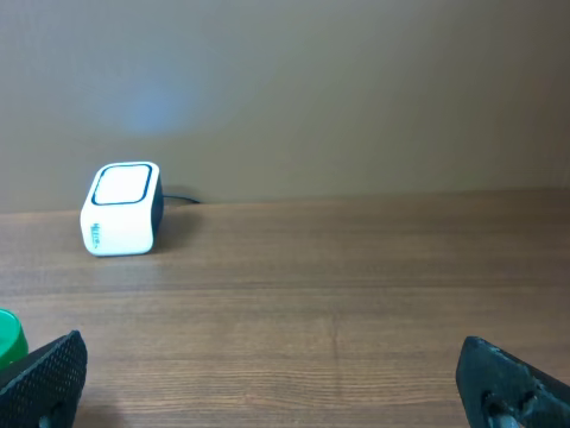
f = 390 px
more remote of the spot at pixel [487, 281] and the spot at pixel [499, 56] = The spot at pixel [499, 56]
further back: the spot at pixel [83, 331] or the spot at pixel [400, 79] = The spot at pixel [400, 79]
farther from lens, the spot at pixel [291, 270] or the spot at pixel [273, 136] = The spot at pixel [273, 136]
the spot at pixel [135, 114] distance to camera = 57.2 centimeters
true distance the spot at pixel [291, 270] to the spot at pixel [135, 114] = 33.7 centimeters
